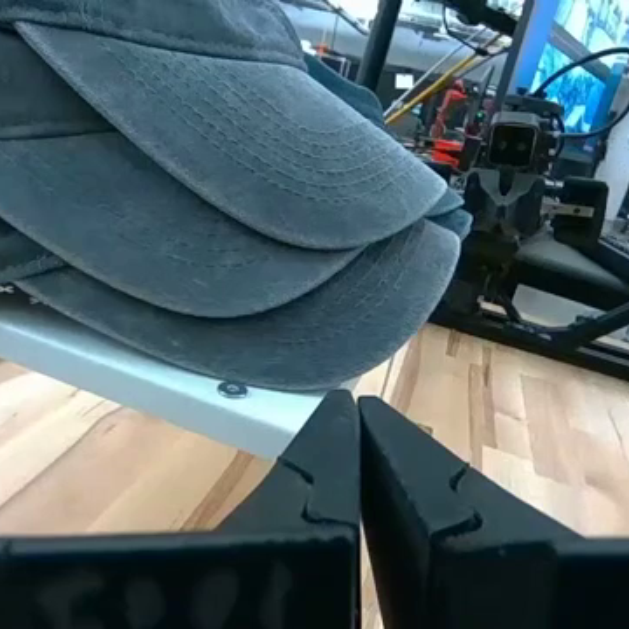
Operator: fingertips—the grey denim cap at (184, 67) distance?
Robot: About 136mm.
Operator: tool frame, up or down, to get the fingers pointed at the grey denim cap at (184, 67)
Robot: Up.
